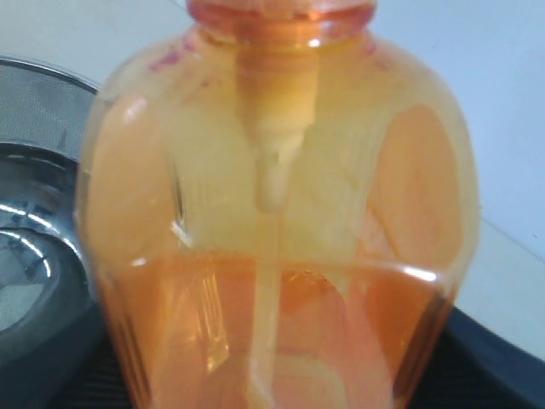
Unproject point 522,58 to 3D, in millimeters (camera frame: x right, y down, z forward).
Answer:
(197, -101, 333)

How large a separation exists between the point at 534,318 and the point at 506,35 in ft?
0.78

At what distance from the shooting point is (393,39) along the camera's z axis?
388 millimetres

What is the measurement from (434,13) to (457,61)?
0.04 m

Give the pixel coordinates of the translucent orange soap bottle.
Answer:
[281, 214]

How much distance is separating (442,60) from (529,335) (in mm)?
241

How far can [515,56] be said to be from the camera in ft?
1.10

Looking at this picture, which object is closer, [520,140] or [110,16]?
[520,140]

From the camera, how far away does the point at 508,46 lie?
33.5 cm

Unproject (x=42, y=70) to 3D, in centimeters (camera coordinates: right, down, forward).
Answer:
(-12.3, -6.3, 22.8)

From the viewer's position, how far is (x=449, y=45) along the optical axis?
0.36 meters

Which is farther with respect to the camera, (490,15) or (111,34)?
(111,34)

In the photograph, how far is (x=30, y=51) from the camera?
1.218ft

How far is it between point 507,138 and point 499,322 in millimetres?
156

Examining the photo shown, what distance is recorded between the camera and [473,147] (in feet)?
1.28

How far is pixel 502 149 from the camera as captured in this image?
37.5 centimetres

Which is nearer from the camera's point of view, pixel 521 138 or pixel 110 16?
pixel 521 138

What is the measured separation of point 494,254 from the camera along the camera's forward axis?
1.310 feet
